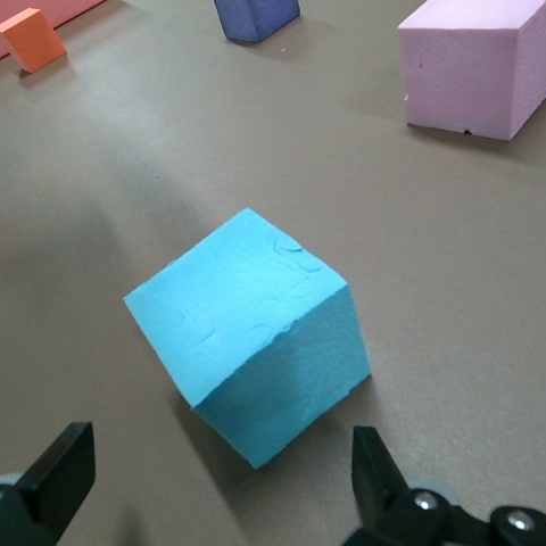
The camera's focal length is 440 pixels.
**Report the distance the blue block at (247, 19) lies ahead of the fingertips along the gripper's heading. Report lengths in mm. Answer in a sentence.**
Ignoring sideways offset, the blue block at (247, 19) is ahead of the fingertips along the tool axis by 300 mm.

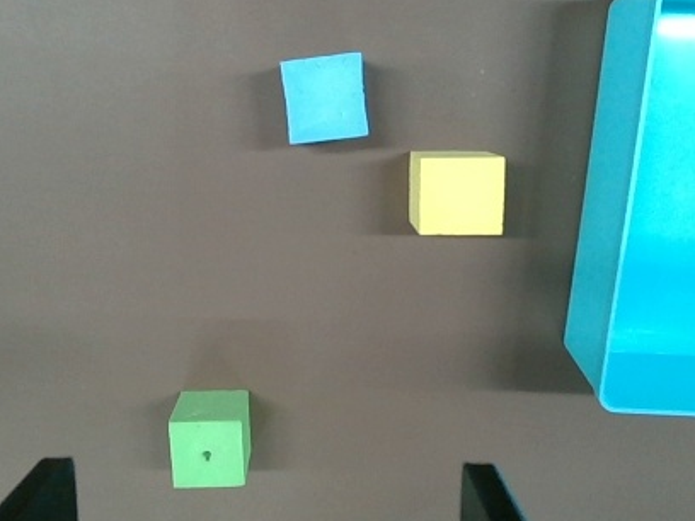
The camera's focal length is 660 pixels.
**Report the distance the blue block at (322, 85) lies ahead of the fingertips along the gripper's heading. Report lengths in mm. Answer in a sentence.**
Ignoring sideways offset, the blue block at (322, 85) is ahead of the fingertips along the tool axis by 335 mm.

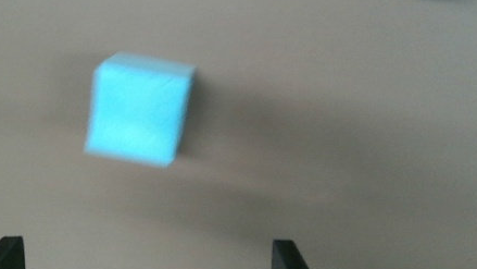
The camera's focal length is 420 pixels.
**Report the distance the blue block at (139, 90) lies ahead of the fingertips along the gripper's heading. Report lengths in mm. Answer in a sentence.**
Ignoring sideways offset, the blue block at (139, 90) is ahead of the fingertips along the tool axis by 127 mm.

